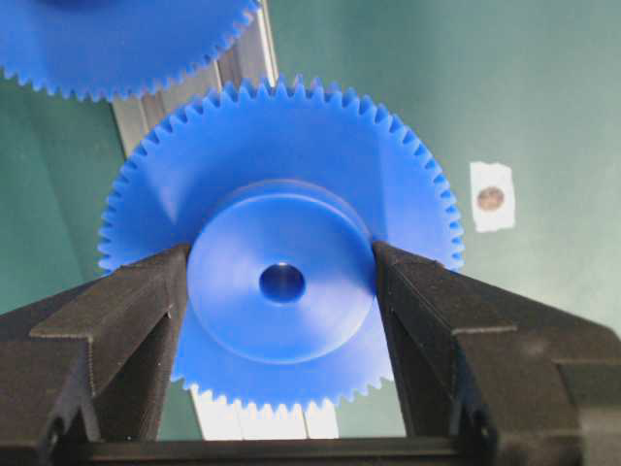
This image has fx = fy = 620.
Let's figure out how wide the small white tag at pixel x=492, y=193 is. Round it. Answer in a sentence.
For the small white tag at pixel x=492, y=193, the width is 2 centimeters.
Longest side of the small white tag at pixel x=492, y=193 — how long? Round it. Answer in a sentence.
A ruler laid along the small white tag at pixel x=492, y=193 would read about 3 centimeters.
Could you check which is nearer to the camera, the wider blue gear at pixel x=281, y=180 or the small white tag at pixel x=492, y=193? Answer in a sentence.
Comparing how far the wider blue gear at pixel x=281, y=180 and the small white tag at pixel x=492, y=193 are from the camera, the nearer is the wider blue gear.
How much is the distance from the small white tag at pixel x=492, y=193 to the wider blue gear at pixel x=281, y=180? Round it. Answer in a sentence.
The segment joining the small white tag at pixel x=492, y=193 and the wider blue gear at pixel x=281, y=180 has a length of 14 centimeters.
